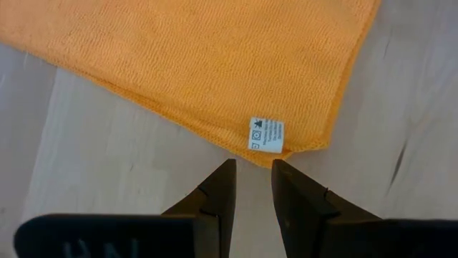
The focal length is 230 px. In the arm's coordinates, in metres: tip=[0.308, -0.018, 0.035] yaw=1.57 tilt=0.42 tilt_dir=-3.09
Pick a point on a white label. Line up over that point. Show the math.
White label: at (266, 136)
Going straight down, the gripper lands at: (248, 164)
Offset right in the image ≈ 0.010 m
Offset up in the image ≈ 0.018 m
Image right, in the arm's axes = (cos(yaw), sin(yaw)) = (cos(1.57), sin(1.57)) = (0.001, 1.000)
Image up, in the arm's axes = (-sin(yaw), cos(yaw)) = (-1.000, 0.001)
Move = offset right × image right + offset up × image up = 0.010 × (0.001, 1.000) + 0.018 × (-1.000, 0.001) = (-0.018, 0.010) m
Goal = tip + move = (0.308, -0.018) + (-0.018, 0.010) = (0.290, -0.008) m
Length of the move = √((-0.018)² + 0.010²) = 0.021 m
Lined up already (within 0.02 m)? 0.021 ≥ 0.02, so no
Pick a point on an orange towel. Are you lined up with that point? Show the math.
Orange towel: at (218, 61)
Going straight down, the gripper lands at: (248, 164)
Offset right in the image ≈ -0.020 m
Offset up in the image ≈ 0.069 m
Image right, in the arm's axes = (cos(yaw), sin(yaw)) = (cos(1.57), sin(1.57)) = (0.001, 1.000)
Image up, in the arm's axes = (-sin(yaw), cos(yaw)) = (-1.000, 0.001)
Move = offset right × image right + offset up × image up = -0.020 × (0.001, 1.000) + 0.069 × (-1.000, 0.001) = (-0.069, -0.020) m
Goal = tip + move = (0.308, -0.018) + (-0.069, -0.020) = (0.239, -0.038) m
Length of the move = √((-0.069)² + (-0.020)²) = 0.072 m
Lined up (within 0.02 m)? 0.072 ≥ 0.02, so no
